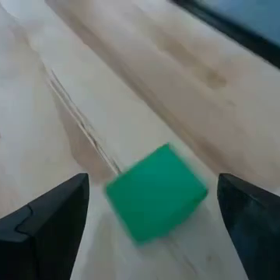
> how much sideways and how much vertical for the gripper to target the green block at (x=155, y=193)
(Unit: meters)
Approximately 0.001 m to the left and 0.002 m down.
